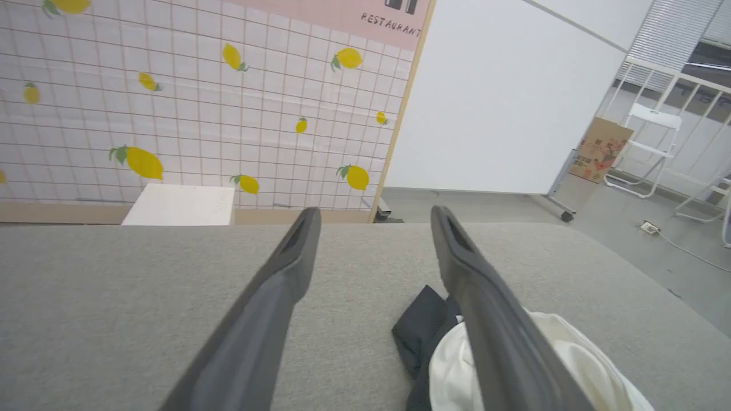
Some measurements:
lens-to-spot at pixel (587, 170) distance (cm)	256.4
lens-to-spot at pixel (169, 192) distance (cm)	75.2
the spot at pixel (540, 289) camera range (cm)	37.6
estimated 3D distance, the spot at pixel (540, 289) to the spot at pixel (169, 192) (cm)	86.3
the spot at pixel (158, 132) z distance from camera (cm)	70.1
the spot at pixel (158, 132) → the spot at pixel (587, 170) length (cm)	320.7
